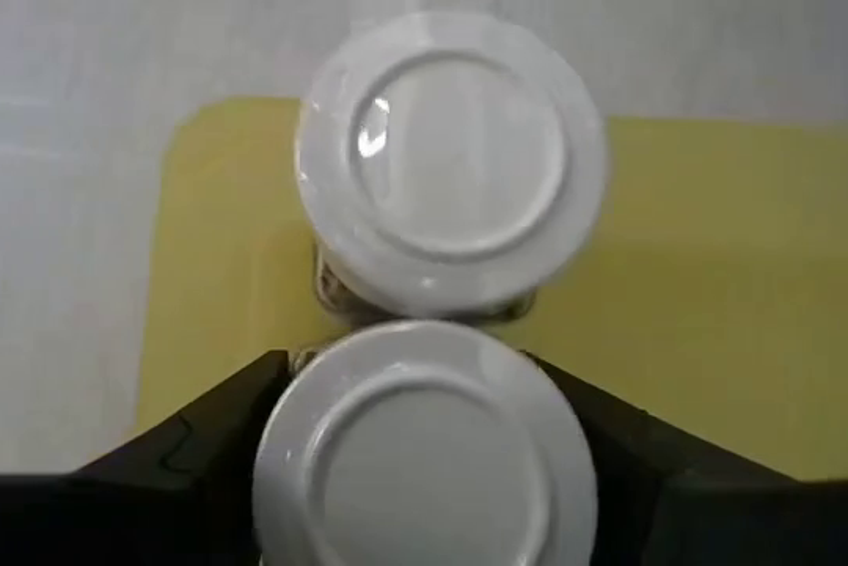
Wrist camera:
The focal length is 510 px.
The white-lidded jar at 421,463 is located 4.4 centimeters from the end effector's fingertips.
